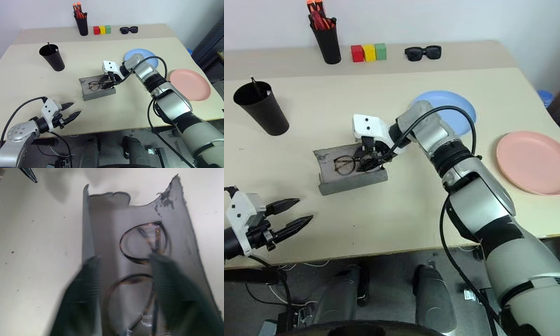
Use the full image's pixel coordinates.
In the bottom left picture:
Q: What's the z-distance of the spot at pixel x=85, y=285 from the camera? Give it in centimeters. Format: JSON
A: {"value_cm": 7.0}
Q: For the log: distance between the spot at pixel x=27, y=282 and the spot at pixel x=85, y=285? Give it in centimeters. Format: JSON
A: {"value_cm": 10.5}
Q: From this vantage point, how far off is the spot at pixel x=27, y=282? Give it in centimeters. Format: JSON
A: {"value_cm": 14.3}
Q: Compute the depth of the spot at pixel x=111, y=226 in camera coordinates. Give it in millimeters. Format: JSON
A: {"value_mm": 164}
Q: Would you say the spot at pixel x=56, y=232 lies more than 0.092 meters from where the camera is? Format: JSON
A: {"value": true}
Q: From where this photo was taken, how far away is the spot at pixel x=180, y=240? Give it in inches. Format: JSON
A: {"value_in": 6.0}
